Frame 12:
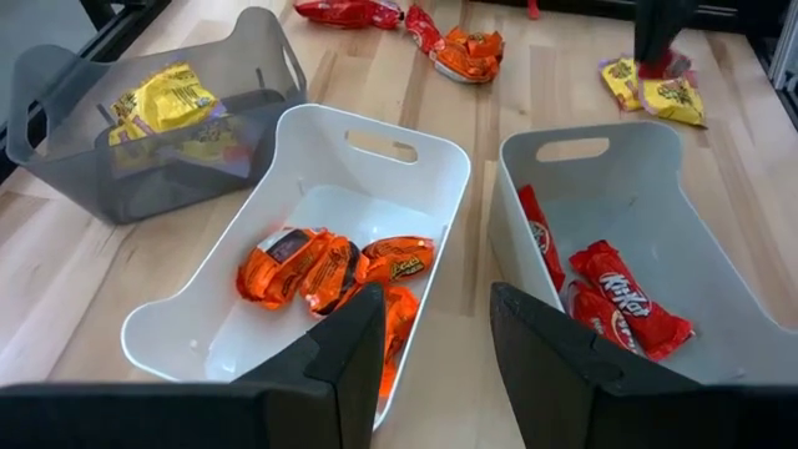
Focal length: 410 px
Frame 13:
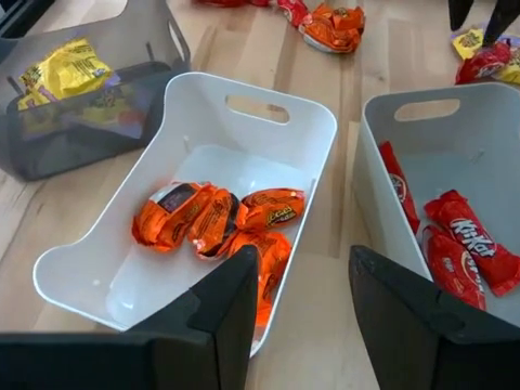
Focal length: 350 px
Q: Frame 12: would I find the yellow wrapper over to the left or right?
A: Right
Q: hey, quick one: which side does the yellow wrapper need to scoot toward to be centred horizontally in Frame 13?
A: Right
